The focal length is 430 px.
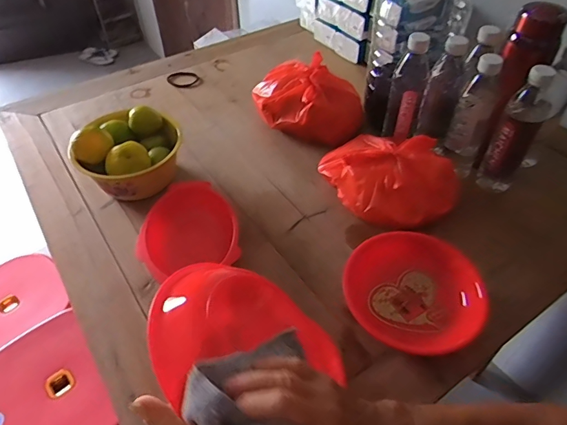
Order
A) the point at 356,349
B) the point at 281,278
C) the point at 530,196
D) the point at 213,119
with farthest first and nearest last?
the point at 213,119, the point at 530,196, the point at 281,278, the point at 356,349

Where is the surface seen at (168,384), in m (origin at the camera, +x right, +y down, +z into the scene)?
(-0.092, 0.137, 0.342)

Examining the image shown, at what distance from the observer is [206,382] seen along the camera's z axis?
31.7 centimetres

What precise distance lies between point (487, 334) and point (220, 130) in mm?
601

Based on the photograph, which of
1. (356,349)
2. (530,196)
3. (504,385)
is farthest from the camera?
(504,385)

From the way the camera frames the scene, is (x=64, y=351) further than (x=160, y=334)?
Yes

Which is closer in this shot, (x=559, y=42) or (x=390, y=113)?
(x=559, y=42)

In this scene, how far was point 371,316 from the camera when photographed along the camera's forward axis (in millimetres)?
585

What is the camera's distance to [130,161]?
0.698 metres

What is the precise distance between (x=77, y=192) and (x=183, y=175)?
19.2 cm

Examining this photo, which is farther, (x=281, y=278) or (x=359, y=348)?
(x=281, y=278)

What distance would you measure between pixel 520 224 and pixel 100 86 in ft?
3.028

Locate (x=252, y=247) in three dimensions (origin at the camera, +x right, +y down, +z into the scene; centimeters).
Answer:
(-4.9, 5.6, 68.5)

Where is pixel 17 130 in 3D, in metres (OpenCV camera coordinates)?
(-0.547, -0.168, 0.883)

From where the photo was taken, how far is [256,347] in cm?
38.5

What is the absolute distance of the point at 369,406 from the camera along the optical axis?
369mm

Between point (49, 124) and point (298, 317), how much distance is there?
2.431ft

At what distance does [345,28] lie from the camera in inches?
40.93

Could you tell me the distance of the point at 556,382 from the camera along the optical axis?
4.344ft

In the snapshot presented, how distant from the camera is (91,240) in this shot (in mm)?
701

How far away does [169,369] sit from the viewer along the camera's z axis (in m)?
0.348

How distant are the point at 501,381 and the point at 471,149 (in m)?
0.968

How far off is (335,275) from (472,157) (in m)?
0.357
